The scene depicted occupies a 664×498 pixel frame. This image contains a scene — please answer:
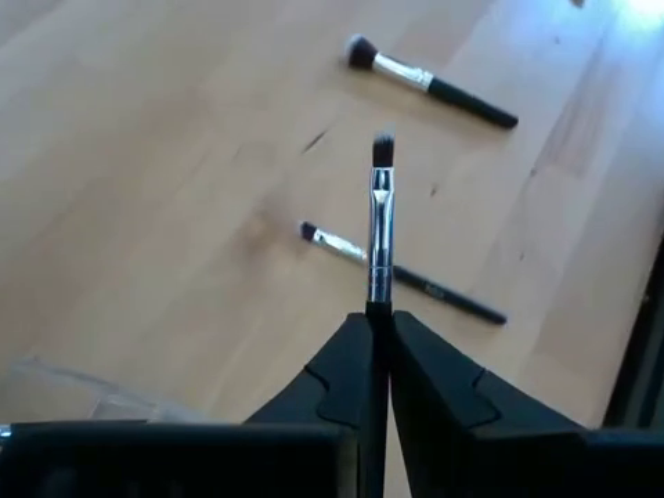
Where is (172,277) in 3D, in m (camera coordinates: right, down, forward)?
(-0.089, 0.016, 0.248)

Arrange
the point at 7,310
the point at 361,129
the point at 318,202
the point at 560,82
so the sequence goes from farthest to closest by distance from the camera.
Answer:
the point at 560,82 → the point at 361,129 → the point at 318,202 → the point at 7,310

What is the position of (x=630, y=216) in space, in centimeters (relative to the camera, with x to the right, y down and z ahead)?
(20.3, -2.2, 30.8)

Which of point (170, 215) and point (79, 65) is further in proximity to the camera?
point (79, 65)

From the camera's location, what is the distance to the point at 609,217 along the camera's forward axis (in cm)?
30.5

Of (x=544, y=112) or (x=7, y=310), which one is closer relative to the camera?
(x=7, y=310)

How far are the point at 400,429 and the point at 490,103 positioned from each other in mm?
312

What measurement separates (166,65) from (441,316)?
0.841 ft

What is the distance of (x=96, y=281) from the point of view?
24.0 centimetres

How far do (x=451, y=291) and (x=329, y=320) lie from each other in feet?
0.242

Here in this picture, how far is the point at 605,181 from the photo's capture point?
12.58 inches

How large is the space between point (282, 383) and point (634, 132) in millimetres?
321

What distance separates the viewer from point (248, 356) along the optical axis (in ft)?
0.765

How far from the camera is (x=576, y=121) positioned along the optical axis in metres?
0.343

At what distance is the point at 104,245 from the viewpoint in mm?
251

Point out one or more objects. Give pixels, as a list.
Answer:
- thin silver-and-black brush [381,220]

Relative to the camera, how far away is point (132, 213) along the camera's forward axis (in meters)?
0.262

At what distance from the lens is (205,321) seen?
23.9 cm
